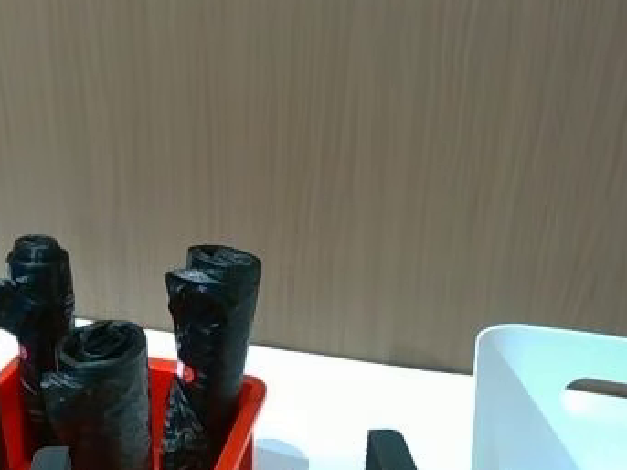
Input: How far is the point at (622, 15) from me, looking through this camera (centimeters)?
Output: It's about 51cm away.
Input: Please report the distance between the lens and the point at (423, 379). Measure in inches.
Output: Roughly 25in.
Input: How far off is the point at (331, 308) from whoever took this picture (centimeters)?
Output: Approximately 63cm.
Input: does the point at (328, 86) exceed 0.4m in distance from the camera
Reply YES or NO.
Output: YES
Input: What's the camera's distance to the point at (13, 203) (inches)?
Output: Its depth is about 26in.
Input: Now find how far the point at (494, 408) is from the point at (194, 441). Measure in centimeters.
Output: Straight line: 19cm.
